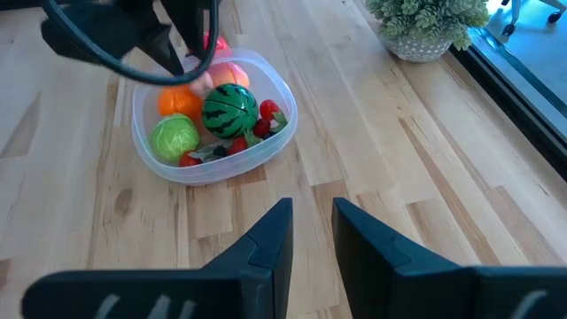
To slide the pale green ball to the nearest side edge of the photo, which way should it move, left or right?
left
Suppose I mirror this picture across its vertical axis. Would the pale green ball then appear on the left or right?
right
